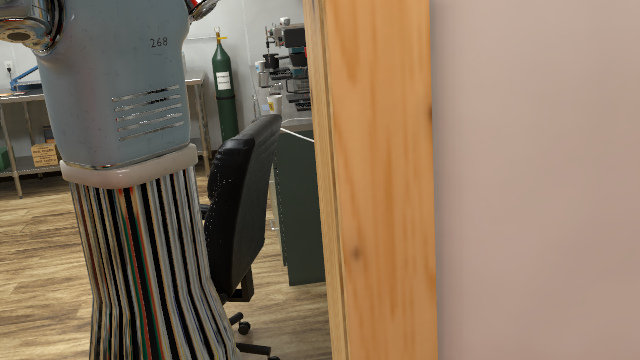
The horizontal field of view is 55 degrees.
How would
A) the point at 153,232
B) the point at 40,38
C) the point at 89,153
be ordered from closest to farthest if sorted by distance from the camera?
the point at 40,38 < the point at 89,153 < the point at 153,232

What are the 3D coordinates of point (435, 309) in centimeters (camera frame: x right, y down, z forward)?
(11.6, 13.0, 61.4)

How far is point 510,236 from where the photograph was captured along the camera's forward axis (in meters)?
0.625

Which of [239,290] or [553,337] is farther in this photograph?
[239,290]

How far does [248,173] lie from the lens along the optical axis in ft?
7.058

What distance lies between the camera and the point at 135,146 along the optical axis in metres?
1.128

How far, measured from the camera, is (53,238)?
4.370 metres

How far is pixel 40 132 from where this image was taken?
588.0cm

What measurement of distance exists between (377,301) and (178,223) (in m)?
0.711

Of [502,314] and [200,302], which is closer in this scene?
[502,314]

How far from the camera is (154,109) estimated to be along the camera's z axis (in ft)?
3.763

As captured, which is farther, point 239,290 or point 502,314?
point 239,290

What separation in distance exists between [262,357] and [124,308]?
1621 millimetres

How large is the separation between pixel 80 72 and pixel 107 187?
0.210 m

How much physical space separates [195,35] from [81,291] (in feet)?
10.092

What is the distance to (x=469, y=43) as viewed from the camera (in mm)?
561

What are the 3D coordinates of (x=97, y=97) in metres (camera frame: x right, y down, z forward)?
(-0.387, -0.144, 1.061)

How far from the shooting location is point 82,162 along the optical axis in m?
1.125

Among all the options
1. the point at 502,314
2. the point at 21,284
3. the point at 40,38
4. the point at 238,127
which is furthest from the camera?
the point at 238,127

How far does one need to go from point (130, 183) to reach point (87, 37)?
265 mm

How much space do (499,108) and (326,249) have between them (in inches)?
9.91

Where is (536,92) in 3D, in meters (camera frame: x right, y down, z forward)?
(0.207, -0.084, 0.584)

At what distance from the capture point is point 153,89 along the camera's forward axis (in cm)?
114.1
